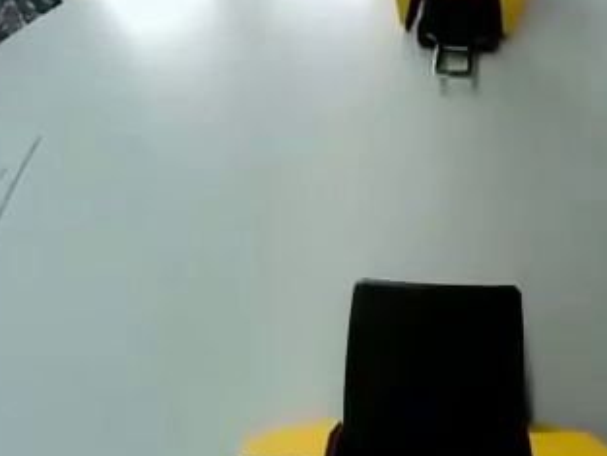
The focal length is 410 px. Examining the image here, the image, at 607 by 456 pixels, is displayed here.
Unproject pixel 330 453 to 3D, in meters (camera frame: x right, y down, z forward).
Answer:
(0.003, 0.054, 0.089)

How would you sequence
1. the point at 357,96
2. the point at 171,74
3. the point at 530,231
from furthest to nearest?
1. the point at 171,74
2. the point at 357,96
3. the point at 530,231

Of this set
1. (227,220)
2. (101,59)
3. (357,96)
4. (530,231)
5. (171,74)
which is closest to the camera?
(530,231)

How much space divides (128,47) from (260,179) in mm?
257

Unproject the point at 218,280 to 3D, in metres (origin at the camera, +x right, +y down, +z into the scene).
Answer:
(-0.038, 0.022, 0.177)

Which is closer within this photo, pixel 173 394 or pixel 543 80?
pixel 173 394

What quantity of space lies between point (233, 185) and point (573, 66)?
21.1cm

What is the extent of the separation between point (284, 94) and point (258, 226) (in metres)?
0.092

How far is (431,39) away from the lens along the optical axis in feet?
0.717

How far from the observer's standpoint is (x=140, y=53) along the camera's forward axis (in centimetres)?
32.8

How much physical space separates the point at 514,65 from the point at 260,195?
0.543 ft

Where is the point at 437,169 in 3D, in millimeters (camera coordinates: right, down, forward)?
(61, -27, 179)

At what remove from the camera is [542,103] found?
0.614 feet

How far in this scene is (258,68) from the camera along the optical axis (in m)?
0.259

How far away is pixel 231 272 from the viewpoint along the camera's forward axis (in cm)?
17.7

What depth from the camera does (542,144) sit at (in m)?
0.172

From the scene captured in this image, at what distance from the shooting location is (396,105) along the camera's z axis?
208 millimetres

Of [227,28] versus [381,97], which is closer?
[381,97]

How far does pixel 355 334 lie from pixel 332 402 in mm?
42

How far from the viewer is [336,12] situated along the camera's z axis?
0.927 feet

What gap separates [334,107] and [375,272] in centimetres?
10.3

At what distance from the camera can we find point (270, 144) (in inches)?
8.43

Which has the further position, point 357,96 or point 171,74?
point 171,74
